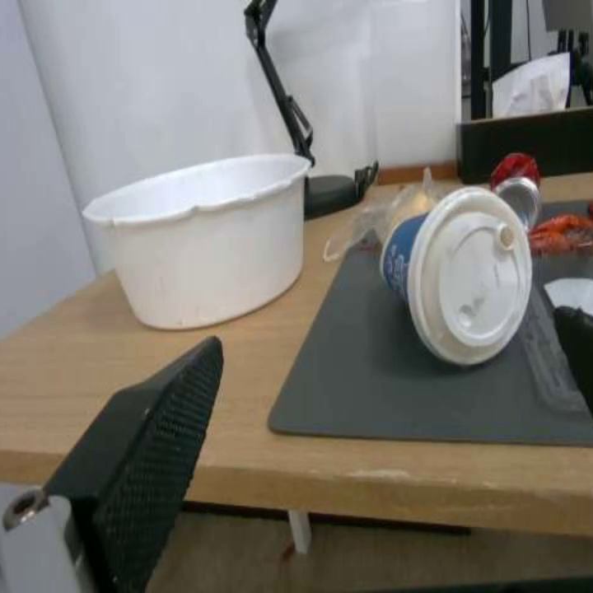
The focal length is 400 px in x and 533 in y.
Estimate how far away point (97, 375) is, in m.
0.35
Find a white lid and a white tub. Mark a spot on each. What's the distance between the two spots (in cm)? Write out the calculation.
White lid: at (469, 274), depth ~ 25.7 cm
White tub: at (205, 237), depth ~ 35.0 cm
Gap in the image plane ~ 20.5 cm
Depth gap = 35.0 - 25.7 = 9.3 cm
Total distance = sqrt(gap in the image plane**2 + depth gap**2) = sqrt(20.5**2 + 9.3**2) = 22.5 cm
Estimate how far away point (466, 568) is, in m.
1.02
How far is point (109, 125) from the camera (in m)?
0.91
